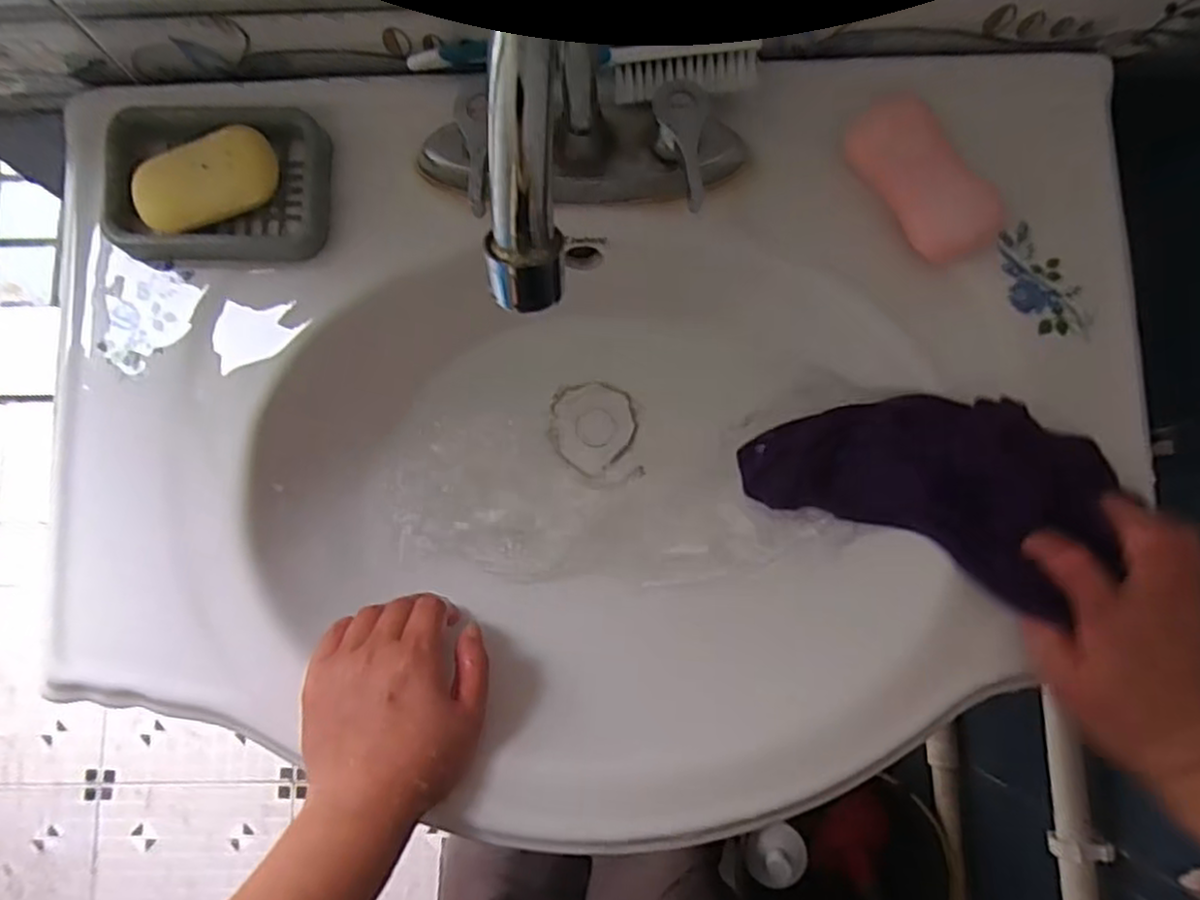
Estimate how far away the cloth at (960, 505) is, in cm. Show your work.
Edge pixels: (767, 430), (1122, 579)
Real size ≈ 21.0 cm
Size in the image = √((1122 − 767)² + (579 − 430)²) = 385 px
Focal length ≈ 720 px
Distance from the camera = focal length × real size ÷ size in the image = 720 × 21.0 ÷ 385 = 39.3 cm
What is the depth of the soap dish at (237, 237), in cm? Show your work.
Edge pixels: (104, 186), (331, 186)
Real size ≈ 12.5 cm
Size in the image = 331 − 104 = 227 px
Distance from the camera = focal length × real size ÷ size in the image = 720 × 12.5 ÷ 227 = 39.6 cm
